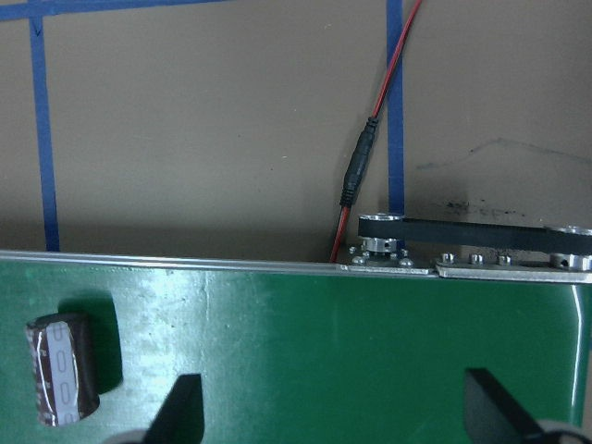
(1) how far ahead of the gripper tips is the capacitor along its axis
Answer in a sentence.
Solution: It's 74 mm.
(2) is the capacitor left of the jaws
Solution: yes
